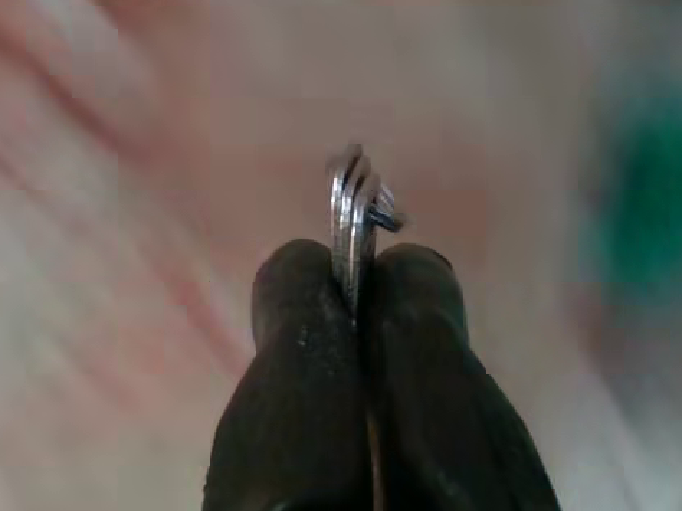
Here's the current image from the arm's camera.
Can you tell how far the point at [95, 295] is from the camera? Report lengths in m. Approx. 0.19 meters.
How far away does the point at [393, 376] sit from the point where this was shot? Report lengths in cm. Approx. 6 centimeters.
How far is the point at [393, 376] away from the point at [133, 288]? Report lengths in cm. Approx. 15 centimeters.
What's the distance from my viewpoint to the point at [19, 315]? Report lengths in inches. Approx. 8 inches.
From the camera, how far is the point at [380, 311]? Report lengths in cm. Approx. 8 centimeters.
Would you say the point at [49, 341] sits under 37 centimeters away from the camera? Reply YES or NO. YES.
